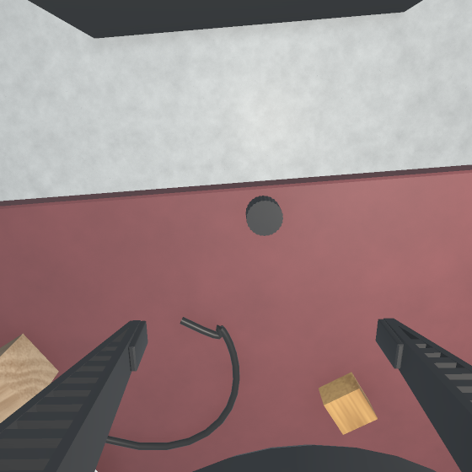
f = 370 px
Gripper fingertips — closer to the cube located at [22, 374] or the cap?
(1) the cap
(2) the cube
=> 1
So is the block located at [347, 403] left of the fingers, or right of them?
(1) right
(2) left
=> 1
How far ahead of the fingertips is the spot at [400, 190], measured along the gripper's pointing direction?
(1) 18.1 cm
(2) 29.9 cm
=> 1
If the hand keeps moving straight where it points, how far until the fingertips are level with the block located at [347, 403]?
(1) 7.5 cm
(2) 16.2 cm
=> 2
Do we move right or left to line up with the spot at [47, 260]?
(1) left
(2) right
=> 1
